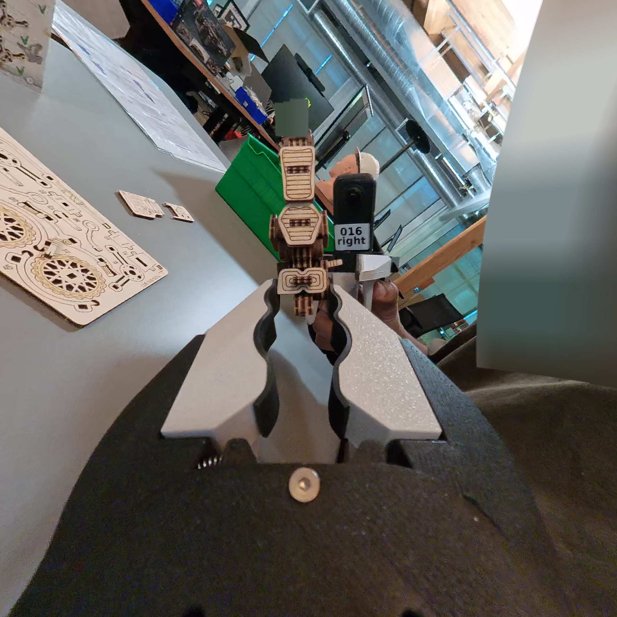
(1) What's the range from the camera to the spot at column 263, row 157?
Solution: 399 mm
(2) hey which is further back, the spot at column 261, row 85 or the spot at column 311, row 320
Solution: The spot at column 261, row 85
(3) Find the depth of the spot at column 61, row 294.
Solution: 143 mm
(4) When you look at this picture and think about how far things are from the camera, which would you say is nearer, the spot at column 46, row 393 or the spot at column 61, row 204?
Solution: The spot at column 46, row 393
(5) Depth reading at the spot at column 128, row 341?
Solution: 159 mm
